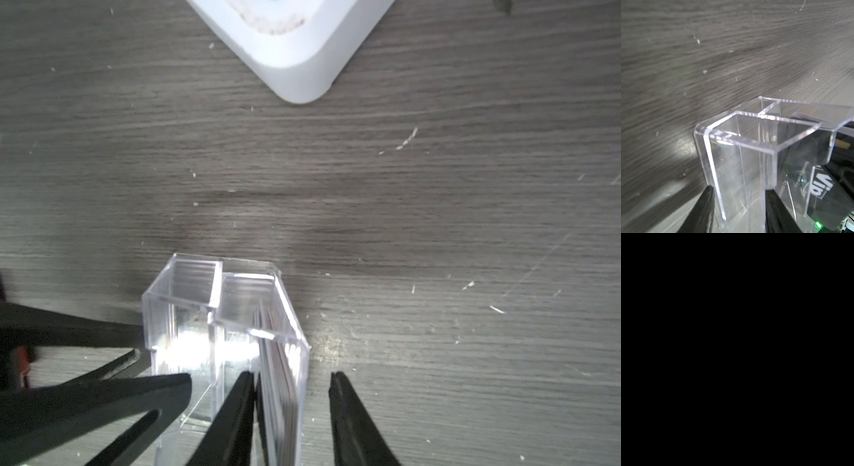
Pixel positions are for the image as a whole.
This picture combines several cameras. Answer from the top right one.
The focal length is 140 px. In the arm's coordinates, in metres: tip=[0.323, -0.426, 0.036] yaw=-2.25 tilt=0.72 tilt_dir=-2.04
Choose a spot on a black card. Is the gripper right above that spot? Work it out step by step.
Black card: at (821, 187)
Going straight down, the gripper lands at: (720, 182)
Offset right in the image ≈ 0.047 m
Offset up in the image ≈ 0.005 m (measured parallel to the ground, though from here the point appears below the landing spot)
Image right, in the arm's axes = (cos(yaw), sin(yaw)) = (cos(-2.25), sin(-2.25)) = (-0.628, -0.778)
Image up, in the arm's axes = (-sin(yaw), cos(yaw)) = (0.778, -0.628)
Move = offset right · image right + offset up · image up = 0.047 · (-0.628, -0.778) + 0.005 · (0.778, -0.628) = (-0.026, -0.040) m
Goal = tip + move = (0.323, -0.426) + (-0.026, -0.040) = (0.297, -0.466) m
Distance to move = √((-0.026)² + (-0.040)²) = 0.048 m
Lined up (within 0.02 m)? 0.048 ≥ 0.02, so no
